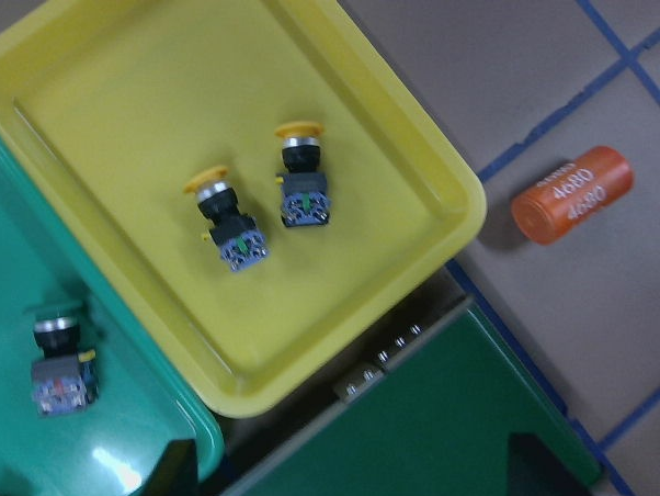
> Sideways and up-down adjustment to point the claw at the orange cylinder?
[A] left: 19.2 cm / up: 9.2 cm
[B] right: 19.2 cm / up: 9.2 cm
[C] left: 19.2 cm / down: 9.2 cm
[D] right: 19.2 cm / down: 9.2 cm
[B] right: 19.2 cm / up: 9.2 cm
